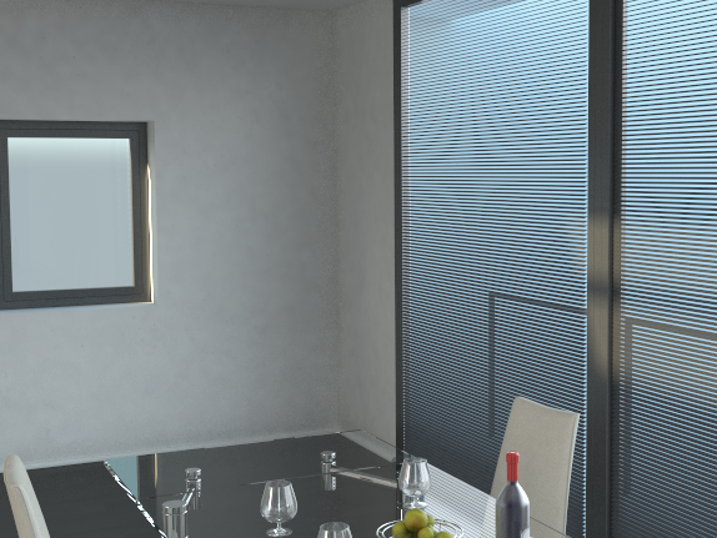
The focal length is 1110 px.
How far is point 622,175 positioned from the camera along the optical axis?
14.3 feet

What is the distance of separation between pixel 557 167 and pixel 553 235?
0.97ft

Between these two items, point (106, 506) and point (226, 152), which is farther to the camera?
point (226, 152)

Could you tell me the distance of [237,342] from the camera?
694cm

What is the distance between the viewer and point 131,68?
6558 millimetres

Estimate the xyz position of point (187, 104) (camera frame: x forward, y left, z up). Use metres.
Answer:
(6.70, 1.02, 0.99)

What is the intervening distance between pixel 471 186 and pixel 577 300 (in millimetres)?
1069

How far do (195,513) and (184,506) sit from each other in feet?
0.27

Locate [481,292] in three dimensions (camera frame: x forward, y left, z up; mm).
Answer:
(5426, -606, -117)

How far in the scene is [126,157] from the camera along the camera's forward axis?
6802 mm

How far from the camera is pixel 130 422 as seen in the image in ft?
22.0

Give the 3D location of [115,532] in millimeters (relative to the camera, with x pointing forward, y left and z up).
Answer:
(5321, 1142, -1243)

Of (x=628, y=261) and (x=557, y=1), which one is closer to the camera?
(x=628, y=261)

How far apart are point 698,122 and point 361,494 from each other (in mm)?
1824

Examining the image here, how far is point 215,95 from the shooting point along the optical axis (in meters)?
6.76

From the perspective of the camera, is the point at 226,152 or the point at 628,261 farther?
the point at 226,152

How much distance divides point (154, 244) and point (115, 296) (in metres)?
0.40

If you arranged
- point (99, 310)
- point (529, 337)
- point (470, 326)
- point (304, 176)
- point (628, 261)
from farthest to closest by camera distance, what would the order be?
point (304, 176), point (99, 310), point (470, 326), point (529, 337), point (628, 261)

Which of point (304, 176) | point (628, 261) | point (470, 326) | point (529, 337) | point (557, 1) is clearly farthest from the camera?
point (304, 176)

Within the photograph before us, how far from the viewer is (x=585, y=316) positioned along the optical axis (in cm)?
463

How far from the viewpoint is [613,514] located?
446 cm

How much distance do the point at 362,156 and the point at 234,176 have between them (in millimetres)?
813

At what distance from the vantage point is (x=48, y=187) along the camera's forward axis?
21.8ft
